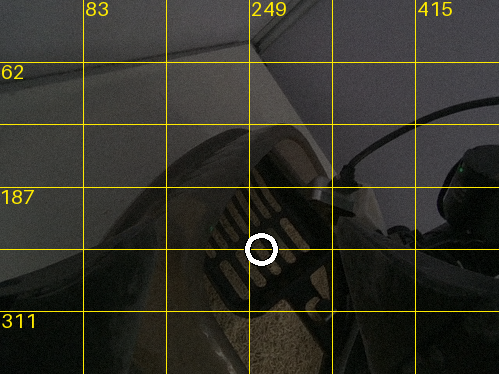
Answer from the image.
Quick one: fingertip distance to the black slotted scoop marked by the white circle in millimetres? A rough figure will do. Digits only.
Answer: 86
